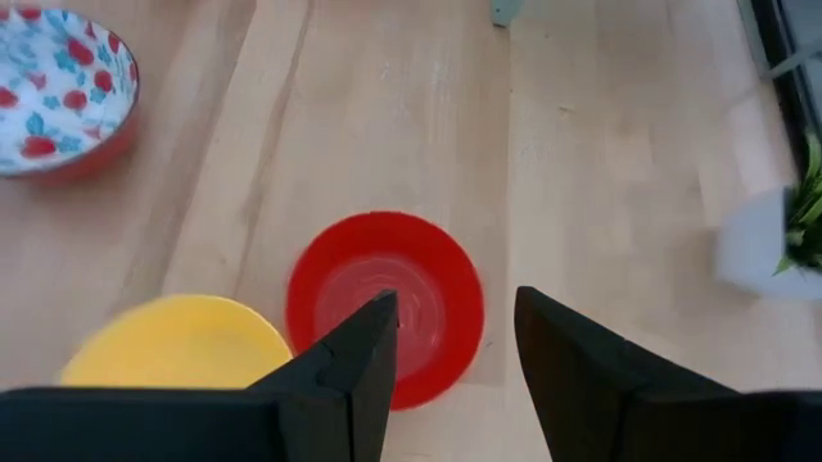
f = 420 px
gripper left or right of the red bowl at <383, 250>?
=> right
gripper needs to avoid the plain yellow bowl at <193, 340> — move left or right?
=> right
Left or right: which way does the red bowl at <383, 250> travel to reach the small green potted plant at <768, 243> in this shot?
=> right
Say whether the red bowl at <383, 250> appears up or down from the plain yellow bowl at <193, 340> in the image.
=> up
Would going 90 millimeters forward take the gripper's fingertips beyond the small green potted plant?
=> no
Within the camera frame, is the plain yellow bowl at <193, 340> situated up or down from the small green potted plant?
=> down
